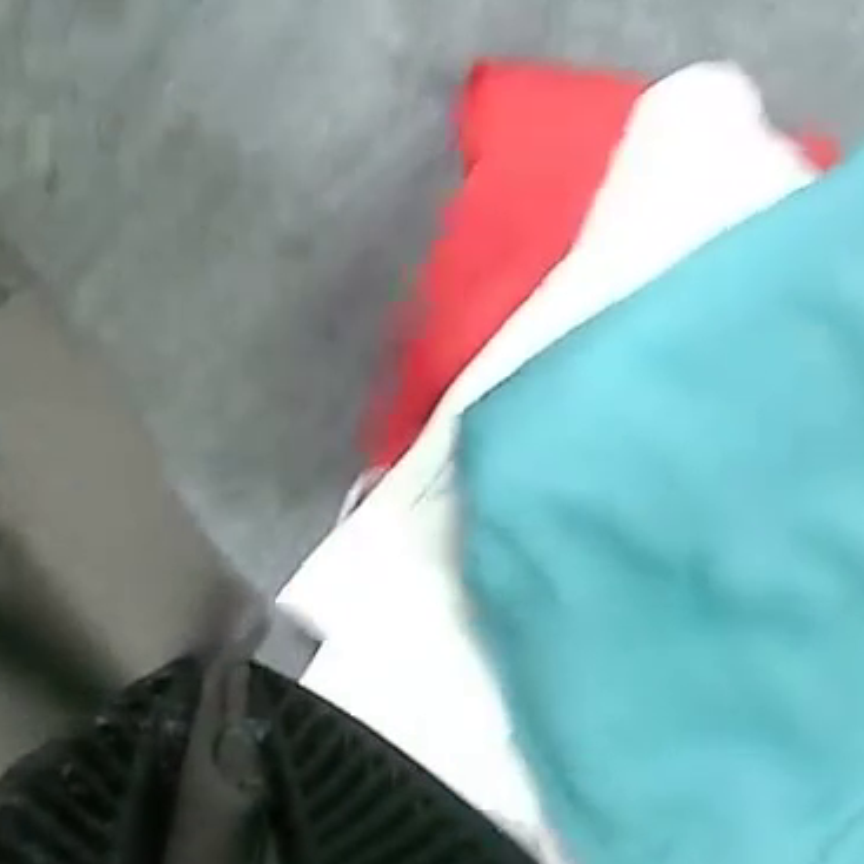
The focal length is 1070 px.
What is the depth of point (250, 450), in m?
0.247
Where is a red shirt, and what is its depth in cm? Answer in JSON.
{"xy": [502, 215], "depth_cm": 21.5}
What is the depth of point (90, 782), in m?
0.111
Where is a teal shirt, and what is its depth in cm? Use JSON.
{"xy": [738, 516], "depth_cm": 22.6}
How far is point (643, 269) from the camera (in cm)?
21.6
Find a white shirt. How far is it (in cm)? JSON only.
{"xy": [384, 639], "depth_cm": 23.1}
